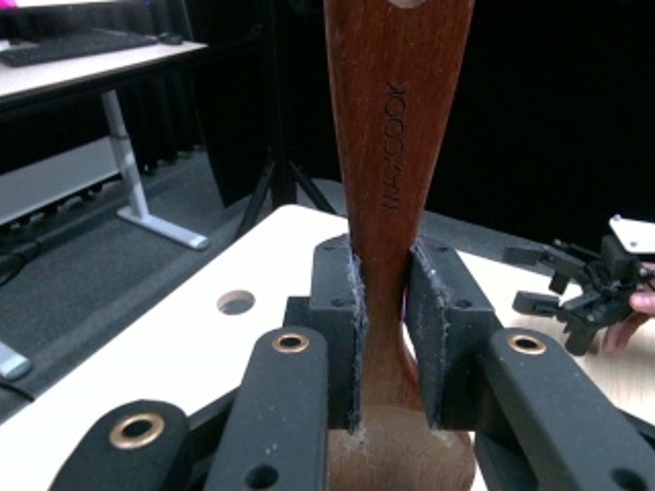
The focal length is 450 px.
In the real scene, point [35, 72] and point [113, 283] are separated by 799 millimeters, point to point.
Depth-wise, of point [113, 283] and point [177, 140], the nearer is point [113, 283].
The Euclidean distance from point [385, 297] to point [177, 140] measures 2782 millimeters.
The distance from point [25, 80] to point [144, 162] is 1404 millimeters.
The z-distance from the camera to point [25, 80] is 1128 millimeters.
